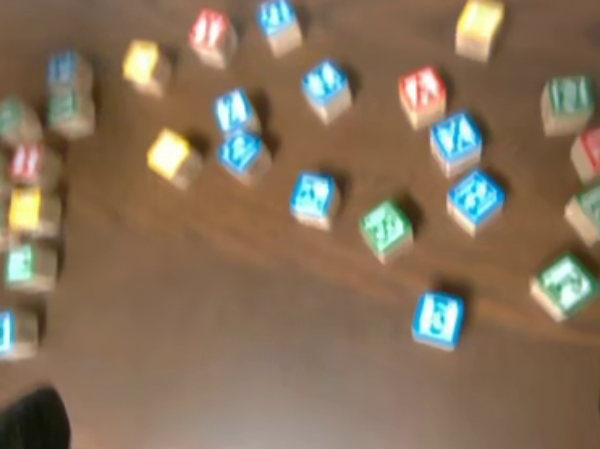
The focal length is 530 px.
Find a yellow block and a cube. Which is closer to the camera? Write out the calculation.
Yellow block: pixel (481, 16), depth ≈ 42.7 cm
Cube: pixel (565, 286), depth ≈ 35.3 cm
Comparison: 35.3 < 42.7
Closer to the camera: cube
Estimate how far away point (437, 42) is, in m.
0.462
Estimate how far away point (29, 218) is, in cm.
46.7
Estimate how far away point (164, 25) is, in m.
0.538
